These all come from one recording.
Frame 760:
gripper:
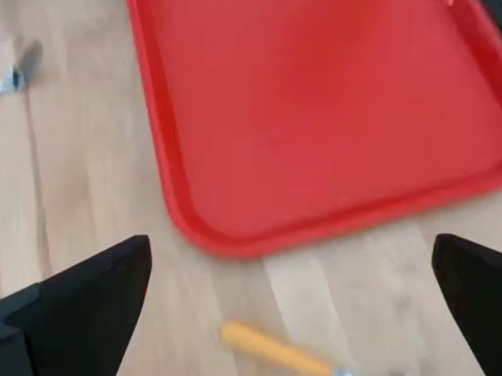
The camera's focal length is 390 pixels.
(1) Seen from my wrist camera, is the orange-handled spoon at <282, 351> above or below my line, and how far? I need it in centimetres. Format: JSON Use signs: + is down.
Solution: {"down_cm": 18.2}
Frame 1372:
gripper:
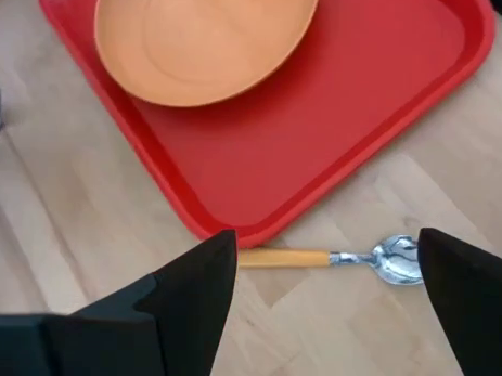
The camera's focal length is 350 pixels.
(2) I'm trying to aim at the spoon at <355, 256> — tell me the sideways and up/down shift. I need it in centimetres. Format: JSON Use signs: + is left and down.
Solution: {"left_cm": -4.8, "down_cm": 11.6}
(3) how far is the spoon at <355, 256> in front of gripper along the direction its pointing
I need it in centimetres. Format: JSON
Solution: {"answer_cm": 17.5}
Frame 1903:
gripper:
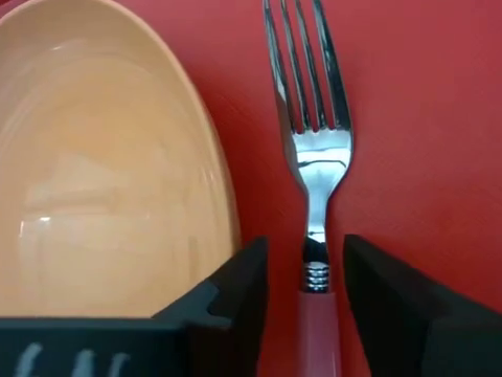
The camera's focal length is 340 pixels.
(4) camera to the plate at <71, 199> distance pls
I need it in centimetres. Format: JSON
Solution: {"answer_cm": 18.2}
